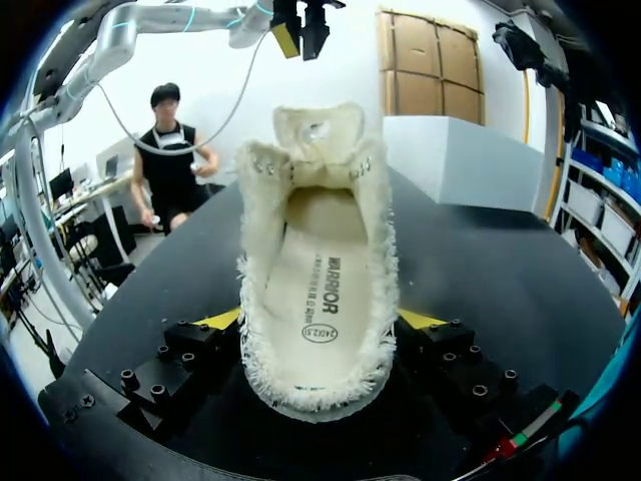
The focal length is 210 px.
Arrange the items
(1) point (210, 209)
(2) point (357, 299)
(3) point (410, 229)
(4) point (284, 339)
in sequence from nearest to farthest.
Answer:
(4) point (284, 339), (2) point (357, 299), (3) point (410, 229), (1) point (210, 209)

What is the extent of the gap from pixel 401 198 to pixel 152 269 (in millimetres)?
350

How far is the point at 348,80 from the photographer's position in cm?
113.1

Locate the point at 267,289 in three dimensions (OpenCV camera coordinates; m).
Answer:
(-0.031, 0.029, 0.117)

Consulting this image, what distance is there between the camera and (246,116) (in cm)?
127.1

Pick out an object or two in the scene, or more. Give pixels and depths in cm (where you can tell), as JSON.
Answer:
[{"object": "shoe", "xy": [346, 216]}, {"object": "tongue", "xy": [317, 131], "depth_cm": 18.3}]

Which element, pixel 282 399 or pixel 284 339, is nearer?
pixel 282 399

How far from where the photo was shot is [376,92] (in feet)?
3.805

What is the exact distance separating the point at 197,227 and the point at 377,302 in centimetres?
24.7

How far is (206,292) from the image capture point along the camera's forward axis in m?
0.147

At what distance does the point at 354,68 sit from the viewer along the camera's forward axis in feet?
3.548

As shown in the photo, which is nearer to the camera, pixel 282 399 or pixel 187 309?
pixel 282 399

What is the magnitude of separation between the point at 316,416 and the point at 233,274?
0.440 feet

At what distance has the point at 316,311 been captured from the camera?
0.360ft

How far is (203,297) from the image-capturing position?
0.142m

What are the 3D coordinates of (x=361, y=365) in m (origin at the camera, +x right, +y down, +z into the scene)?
(0.016, 0.050, 0.072)

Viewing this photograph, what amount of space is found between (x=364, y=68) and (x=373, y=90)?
0.178 meters

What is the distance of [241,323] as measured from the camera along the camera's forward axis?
0.267ft
